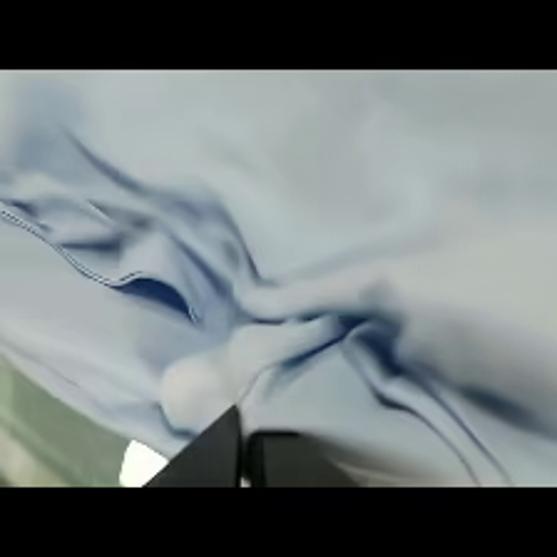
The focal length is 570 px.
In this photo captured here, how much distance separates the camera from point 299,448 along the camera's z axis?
15.4 cm
